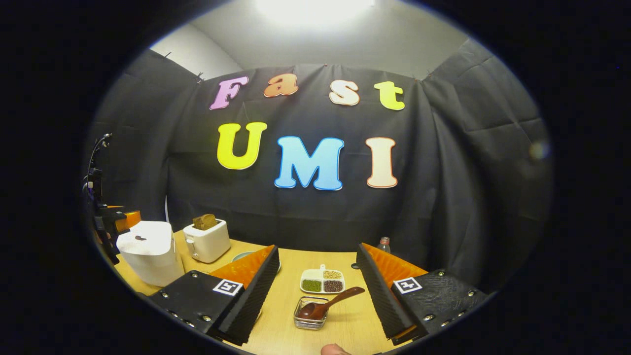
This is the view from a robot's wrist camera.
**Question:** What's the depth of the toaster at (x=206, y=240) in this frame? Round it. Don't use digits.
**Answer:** forty-six centimetres

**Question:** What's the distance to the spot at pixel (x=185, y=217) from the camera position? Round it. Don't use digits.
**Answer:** eighty centimetres

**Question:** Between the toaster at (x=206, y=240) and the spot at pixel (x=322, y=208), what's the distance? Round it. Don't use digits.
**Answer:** fifty-eight centimetres

